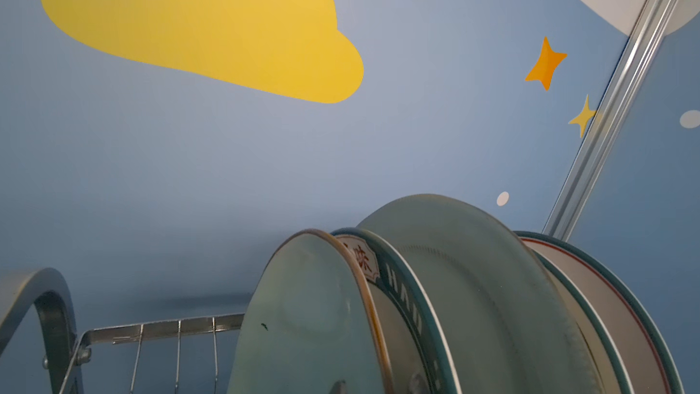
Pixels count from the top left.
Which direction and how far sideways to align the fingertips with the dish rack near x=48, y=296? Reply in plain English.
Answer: Compared with the fingertips, the dish rack near x=48, y=296 sits off to the side by 0.170 m to the left.
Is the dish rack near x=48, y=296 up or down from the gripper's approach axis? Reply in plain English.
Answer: In the gripper frame, pointing straight at the dish rack near x=48, y=296 requires the gripper to move down.
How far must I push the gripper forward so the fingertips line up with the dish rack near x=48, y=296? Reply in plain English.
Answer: In the pointing direction, the distance still to close between the jaws and the dish rack near x=48, y=296 is 0.066 m.
